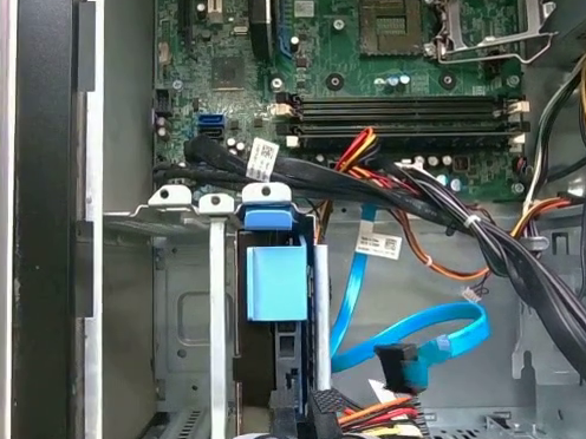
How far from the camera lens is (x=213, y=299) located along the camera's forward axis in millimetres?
166

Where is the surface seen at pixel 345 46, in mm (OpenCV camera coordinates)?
(35, -116, 318)

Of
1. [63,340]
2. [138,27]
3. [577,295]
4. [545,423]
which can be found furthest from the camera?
[545,423]

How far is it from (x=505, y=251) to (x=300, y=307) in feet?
0.436

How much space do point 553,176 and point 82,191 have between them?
29.8cm

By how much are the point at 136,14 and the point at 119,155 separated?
9.8cm

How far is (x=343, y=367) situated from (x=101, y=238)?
5.17 inches

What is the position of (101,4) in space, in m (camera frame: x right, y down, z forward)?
(-0.067, -0.075, 0.161)

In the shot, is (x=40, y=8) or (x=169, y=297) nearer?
(x=40, y=8)

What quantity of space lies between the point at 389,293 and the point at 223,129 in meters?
0.156

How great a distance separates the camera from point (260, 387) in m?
0.166

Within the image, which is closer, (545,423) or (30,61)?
(30,61)

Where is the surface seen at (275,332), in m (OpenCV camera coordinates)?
(-0.006, 0.041, 0.168)

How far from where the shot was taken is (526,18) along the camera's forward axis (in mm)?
303

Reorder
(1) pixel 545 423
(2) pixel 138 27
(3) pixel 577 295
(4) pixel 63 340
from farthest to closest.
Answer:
(1) pixel 545 423
(2) pixel 138 27
(3) pixel 577 295
(4) pixel 63 340

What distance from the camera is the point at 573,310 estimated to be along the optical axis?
0.215 metres

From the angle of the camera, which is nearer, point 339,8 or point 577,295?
point 577,295

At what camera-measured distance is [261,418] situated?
0.541ft

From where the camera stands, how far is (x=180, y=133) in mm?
308

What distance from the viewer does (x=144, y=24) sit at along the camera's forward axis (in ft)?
0.938

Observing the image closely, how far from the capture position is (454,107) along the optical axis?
0.309 metres

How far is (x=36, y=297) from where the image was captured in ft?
0.474

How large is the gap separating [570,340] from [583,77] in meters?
0.187
